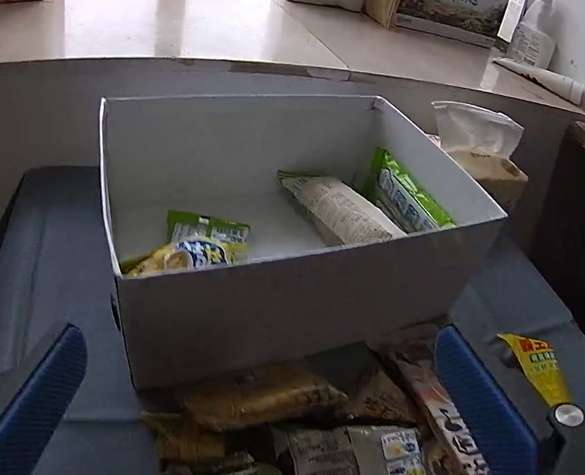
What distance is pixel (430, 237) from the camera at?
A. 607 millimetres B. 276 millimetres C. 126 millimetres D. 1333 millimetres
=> B.
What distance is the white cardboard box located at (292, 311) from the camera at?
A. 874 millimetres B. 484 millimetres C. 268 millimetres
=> C.
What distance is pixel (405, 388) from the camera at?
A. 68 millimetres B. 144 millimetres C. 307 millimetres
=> C.
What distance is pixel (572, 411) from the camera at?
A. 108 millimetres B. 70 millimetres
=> B.
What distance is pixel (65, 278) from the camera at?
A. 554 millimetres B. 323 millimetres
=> B.
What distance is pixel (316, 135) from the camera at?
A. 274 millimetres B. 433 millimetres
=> B.
